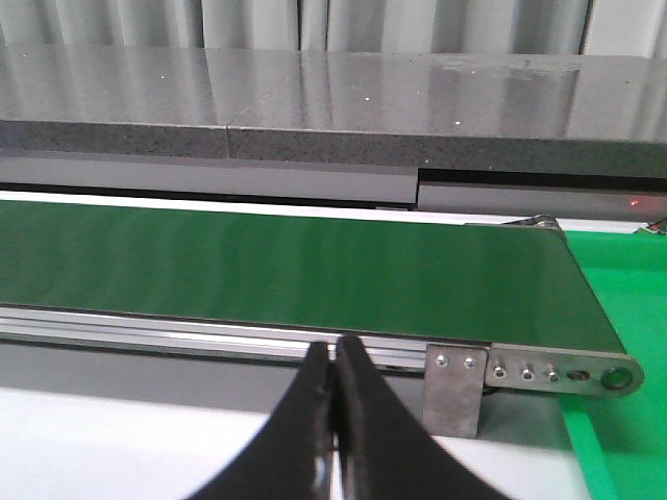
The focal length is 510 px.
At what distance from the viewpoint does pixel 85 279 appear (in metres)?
0.35

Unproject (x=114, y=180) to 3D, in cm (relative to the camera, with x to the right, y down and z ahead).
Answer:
(-28.6, -7.5, 65.8)

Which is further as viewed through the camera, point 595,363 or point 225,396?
point 225,396

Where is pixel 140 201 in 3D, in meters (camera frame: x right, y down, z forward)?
(-0.244, -0.047, 0.635)

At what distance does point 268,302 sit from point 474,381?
133 millimetres

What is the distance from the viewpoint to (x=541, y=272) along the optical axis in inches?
13.94

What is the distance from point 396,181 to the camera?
599mm

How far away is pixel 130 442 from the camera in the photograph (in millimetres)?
320

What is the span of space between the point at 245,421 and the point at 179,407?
4.7 cm

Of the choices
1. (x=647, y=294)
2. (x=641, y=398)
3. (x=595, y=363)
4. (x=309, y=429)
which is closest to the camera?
(x=309, y=429)

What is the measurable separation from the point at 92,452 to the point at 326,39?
38.03 inches

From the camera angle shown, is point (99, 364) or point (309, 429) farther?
point (99, 364)

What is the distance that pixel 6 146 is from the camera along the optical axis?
0.64 metres

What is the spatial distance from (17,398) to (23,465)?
6.3cm

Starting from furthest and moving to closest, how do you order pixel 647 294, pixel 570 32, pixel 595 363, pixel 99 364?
pixel 570 32
pixel 647 294
pixel 99 364
pixel 595 363

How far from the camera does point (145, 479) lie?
0.974 feet

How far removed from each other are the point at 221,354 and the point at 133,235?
5.63 inches

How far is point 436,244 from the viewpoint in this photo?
39.0 cm

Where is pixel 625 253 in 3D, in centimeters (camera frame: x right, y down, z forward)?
(26.5, 1.3, 47.2)

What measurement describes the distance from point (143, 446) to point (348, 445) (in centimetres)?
27.9

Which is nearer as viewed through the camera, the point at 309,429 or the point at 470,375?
the point at 309,429

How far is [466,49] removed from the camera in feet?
3.49

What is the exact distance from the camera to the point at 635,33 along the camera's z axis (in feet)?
3.26
